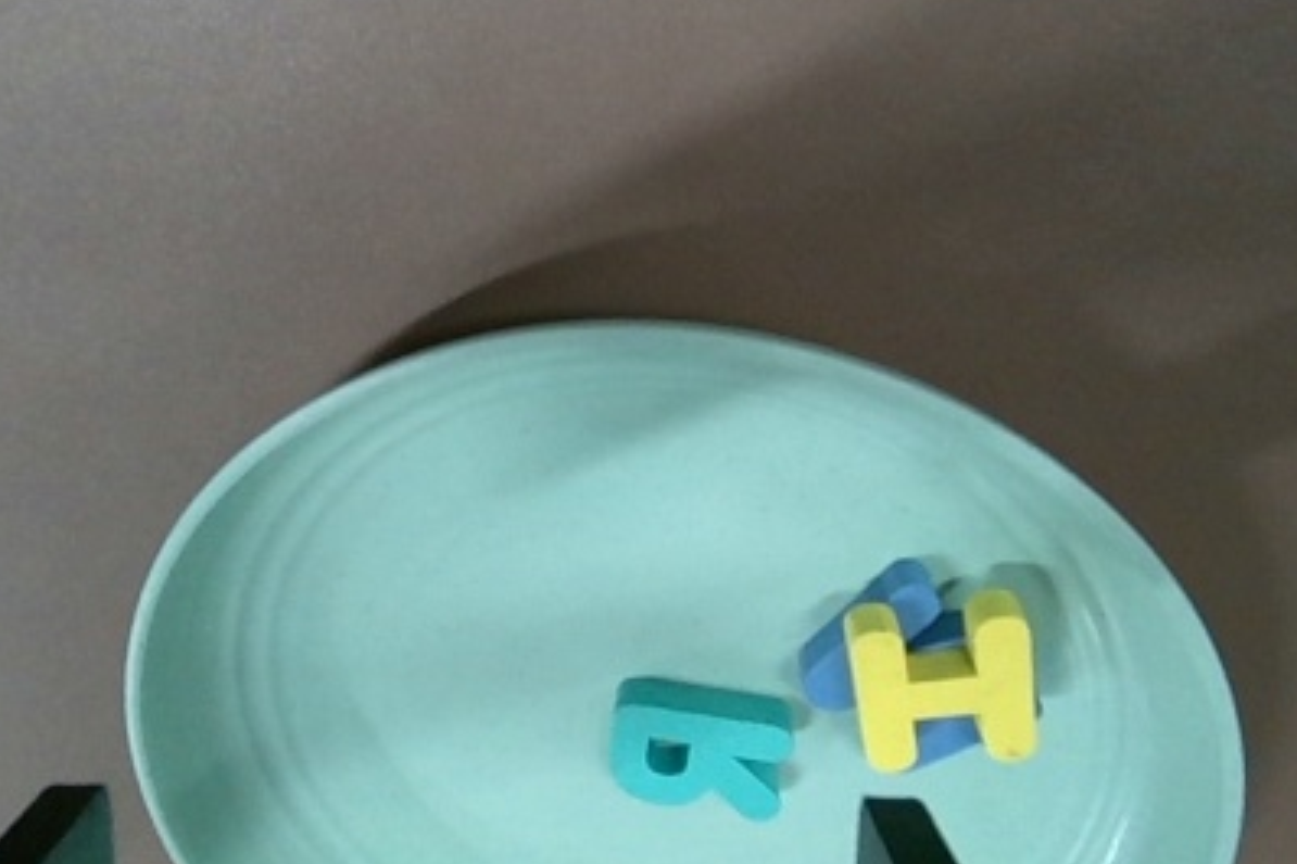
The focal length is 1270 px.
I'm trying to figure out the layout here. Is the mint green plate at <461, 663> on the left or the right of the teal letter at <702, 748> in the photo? Left.
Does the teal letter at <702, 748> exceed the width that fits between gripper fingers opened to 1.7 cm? Yes.
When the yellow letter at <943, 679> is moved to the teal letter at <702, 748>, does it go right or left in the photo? Left.
